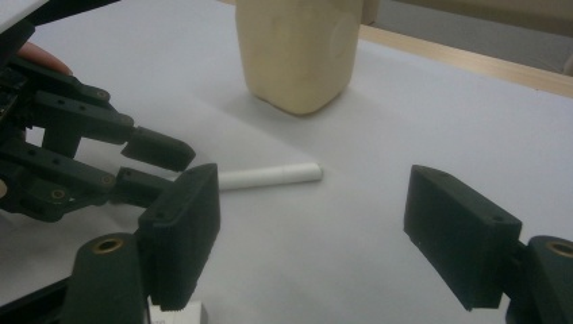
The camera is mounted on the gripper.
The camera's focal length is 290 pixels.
[request] Between the pen at pixel (270, 177) and the spot at pixel (237, 189), how far is it? Tell me briefly.
[reply] Just about 2.6 centimetres.
[request] how far away is the pen at pixel (270, 177) from the camera in this shot
Tell me briefly.
[reply] I'd say 21.1 centimetres.
[request] How far away from the viewer does the spot at pixel (189, 222) sit? Tell me briefly.
[reply] Estimated at 7.3 centimetres.
